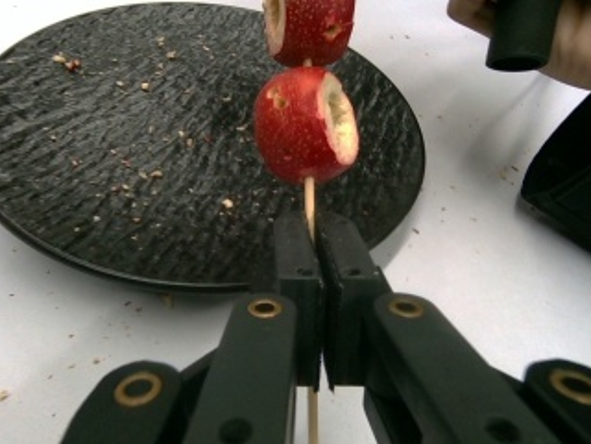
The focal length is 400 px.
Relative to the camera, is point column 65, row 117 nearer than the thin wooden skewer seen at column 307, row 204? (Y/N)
N.
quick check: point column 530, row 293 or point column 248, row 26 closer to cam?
Pretty sure it's point column 530, row 293.
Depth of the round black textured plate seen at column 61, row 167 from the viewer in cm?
Roughly 15.6 centimetres.
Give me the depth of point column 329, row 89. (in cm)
Point column 329, row 89 sits about 9.7 centimetres away.
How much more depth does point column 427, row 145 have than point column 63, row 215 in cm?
Approximately 10.1 centimetres.
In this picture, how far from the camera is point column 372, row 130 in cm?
Roughly 21.0 centimetres from the viewpoint.
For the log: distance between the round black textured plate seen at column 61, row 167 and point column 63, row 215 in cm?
3.0 centimetres
